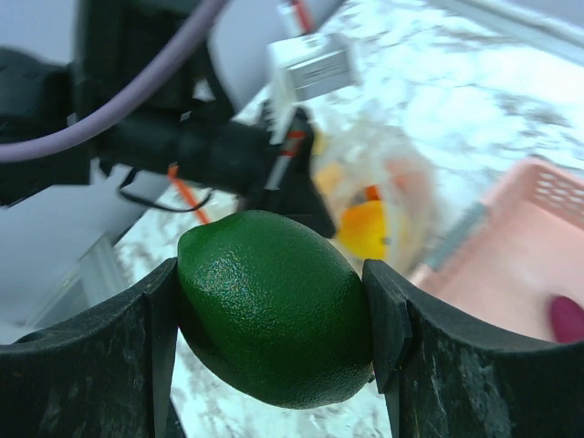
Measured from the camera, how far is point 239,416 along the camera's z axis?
474 millimetres

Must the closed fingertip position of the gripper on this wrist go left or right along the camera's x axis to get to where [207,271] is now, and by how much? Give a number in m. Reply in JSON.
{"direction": "left", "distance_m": 0.021}

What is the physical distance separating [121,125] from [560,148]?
1.481 feet

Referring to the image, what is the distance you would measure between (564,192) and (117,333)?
0.40 m

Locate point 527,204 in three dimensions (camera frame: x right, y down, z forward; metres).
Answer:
(0.262, -0.018, 0.398)

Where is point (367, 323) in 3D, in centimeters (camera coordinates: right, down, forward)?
(1.6, 2.3, 8.0)

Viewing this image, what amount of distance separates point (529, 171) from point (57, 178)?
15.50 inches

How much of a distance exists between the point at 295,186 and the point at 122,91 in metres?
0.14

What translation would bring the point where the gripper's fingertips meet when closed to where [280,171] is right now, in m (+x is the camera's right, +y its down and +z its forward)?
(-0.003, -0.053, 0.107)

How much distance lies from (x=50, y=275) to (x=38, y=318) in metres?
0.10

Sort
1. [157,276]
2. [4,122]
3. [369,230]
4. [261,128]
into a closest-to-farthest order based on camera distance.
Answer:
[157,276], [4,122], [261,128], [369,230]

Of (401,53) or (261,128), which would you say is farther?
(401,53)

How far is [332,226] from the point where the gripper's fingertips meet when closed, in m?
0.19

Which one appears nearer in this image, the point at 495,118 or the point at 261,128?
the point at 261,128

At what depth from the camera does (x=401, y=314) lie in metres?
0.09

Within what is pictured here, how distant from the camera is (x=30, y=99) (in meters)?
0.19

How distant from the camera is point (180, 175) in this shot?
0.26 m

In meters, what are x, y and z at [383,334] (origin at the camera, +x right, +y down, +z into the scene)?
(0.018, 0.023, 0.072)

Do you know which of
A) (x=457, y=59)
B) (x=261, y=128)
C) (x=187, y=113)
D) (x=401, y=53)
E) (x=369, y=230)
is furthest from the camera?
(x=401, y=53)

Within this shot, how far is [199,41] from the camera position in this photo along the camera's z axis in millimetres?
191

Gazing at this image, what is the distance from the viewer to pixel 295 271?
0.12 meters

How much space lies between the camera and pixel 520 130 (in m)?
0.43

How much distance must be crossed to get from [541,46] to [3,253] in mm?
910

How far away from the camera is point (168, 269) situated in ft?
0.41

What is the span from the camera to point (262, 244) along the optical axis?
122 mm

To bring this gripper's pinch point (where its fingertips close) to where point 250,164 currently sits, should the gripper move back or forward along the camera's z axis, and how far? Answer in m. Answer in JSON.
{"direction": "forward", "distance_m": 0.105}

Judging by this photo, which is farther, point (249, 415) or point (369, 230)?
point (249, 415)
